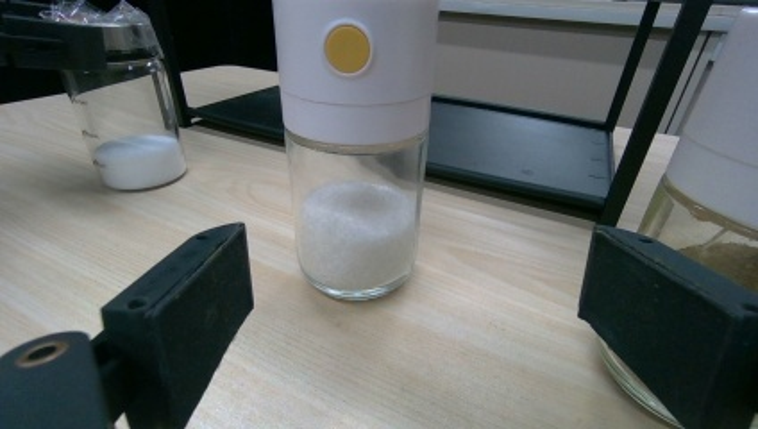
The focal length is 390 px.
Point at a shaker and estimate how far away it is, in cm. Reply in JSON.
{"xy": [354, 43], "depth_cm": 12.0}
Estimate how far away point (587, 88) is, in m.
1.429
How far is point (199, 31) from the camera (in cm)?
118.9
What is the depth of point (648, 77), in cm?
133.4
